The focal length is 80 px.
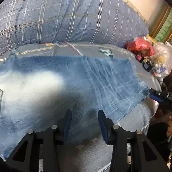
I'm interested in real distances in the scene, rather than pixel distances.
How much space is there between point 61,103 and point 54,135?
0.08m

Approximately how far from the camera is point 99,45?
1.265 ft

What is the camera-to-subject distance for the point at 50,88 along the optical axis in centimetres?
14.6

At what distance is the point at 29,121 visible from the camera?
10.0cm

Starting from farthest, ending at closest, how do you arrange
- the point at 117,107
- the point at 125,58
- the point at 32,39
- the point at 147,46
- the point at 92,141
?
the point at 147,46 → the point at 125,58 → the point at 32,39 → the point at 117,107 → the point at 92,141

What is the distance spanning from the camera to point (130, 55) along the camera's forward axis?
0.46 m

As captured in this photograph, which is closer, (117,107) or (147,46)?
(117,107)

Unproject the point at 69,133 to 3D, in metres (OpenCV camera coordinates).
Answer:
(-0.028, 0.079, 0.116)

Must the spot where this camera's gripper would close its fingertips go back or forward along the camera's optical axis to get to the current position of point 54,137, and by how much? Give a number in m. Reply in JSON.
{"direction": "back", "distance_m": 0.068}

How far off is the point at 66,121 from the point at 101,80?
0.14 m

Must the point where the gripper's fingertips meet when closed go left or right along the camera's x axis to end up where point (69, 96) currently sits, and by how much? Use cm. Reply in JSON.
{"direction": "left", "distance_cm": 2.8}

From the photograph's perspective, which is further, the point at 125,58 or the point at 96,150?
the point at 125,58

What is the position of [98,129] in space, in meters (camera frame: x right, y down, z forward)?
(0.023, 0.081, 0.136)

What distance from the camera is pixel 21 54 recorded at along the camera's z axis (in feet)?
0.63

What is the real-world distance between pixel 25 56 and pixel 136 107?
14.93 inches

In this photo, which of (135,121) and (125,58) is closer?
(135,121)

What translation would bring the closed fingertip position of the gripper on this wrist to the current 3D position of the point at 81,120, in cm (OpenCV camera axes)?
(-0.4, 1.9, 0.6)

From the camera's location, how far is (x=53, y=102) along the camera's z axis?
0.438ft

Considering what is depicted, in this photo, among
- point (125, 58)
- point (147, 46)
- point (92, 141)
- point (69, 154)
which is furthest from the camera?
point (147, 46)

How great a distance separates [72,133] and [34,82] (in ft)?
0.39

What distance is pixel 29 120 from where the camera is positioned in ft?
0.33

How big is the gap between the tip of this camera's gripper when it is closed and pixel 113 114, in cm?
6.8

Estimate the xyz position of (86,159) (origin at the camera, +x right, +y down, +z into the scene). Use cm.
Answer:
(0.2, 13.0, 10.0)

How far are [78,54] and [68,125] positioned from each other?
0.738 feet

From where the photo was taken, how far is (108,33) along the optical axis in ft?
1.41

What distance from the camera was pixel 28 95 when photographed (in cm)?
12.1

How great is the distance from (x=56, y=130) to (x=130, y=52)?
645 millimetres
